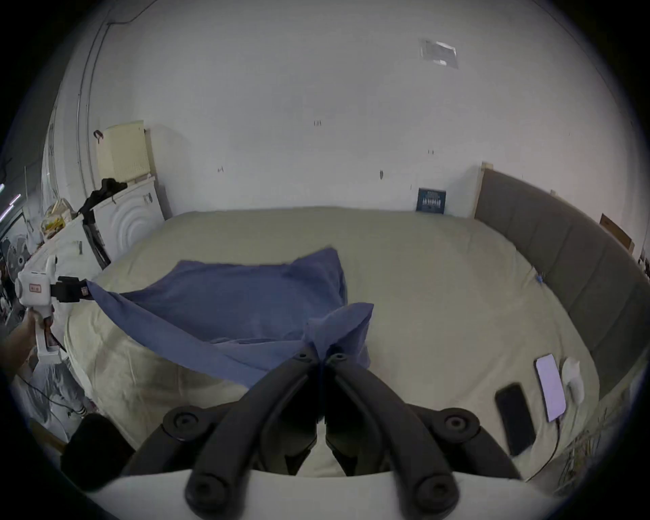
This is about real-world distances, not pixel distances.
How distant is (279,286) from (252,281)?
75 millimetres

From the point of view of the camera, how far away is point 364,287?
467mm

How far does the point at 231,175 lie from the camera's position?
1046 mm

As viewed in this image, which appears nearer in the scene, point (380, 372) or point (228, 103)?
point (380, 372)

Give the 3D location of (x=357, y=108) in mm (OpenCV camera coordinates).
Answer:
(165, -769, 764)

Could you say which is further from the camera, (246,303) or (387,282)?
(387,282)

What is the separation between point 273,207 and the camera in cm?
113.3

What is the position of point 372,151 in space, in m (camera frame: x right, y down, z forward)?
(0.251, -0.568, 0.884)

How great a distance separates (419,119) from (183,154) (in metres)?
1.50

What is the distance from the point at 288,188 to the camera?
105.5cm

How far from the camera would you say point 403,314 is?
0.39m

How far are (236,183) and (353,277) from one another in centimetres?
100.5

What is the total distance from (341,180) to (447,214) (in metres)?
0.66

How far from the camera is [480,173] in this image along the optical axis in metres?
0.78

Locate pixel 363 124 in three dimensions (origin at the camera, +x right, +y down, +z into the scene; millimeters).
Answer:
(196, -692, 811)

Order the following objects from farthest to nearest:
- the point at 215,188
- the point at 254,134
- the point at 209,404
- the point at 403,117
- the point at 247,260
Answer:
the point at 215,188
the point at 254,134
the point at 403,117
the point at 247,260
the point at 209,404

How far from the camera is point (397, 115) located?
0.75m

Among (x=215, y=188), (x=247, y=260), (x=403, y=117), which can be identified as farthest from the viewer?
(x=215, y=188)

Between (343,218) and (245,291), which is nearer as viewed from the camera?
(245,291)

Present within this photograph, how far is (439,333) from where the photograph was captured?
333mm

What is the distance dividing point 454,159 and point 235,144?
4.140 ft

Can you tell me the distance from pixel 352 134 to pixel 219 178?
86.4 centimetres

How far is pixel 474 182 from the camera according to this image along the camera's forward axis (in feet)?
2.76
